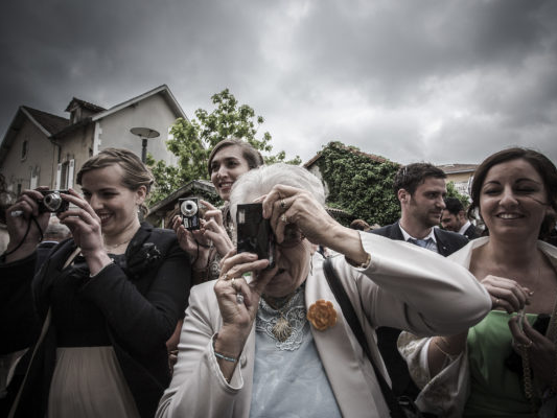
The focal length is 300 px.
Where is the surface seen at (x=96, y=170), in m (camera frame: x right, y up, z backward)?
(-1.21, 0.25, -2.02)

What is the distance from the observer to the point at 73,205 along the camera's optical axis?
5.78 ft

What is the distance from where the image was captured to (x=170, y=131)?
1670 cm

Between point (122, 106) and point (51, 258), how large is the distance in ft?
69.2

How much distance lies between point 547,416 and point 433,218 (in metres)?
2.60

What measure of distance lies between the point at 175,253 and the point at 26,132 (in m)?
27.0

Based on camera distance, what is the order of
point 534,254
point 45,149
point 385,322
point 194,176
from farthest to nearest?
point 45,149 > point 194,176 > point 534,254 > point 385,322

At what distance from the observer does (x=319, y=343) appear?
57.6 inches

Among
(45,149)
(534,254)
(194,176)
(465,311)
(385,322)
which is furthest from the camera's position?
(45,149)

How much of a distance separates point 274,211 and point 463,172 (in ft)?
132

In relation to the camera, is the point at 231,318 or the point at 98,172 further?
the point at 98,172

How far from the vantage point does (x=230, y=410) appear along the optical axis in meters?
1.32

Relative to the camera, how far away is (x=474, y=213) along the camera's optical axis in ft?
8.12

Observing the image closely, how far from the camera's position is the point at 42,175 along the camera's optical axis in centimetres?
2003

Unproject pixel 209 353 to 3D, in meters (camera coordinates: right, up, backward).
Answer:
(-0.29, -0.61, -1.28)

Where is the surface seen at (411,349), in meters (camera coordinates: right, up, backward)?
(0.80, -0.85, -1.84)

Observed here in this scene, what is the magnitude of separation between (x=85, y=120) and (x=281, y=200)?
20.7 metres

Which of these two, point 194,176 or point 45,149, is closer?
point 194,176

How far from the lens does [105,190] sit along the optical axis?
6.66ft

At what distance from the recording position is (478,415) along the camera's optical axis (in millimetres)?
1660

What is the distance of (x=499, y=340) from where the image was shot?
1684 millimetres

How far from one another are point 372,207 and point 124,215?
14.1 meters

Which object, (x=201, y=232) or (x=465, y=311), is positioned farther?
(x=201, y=232)
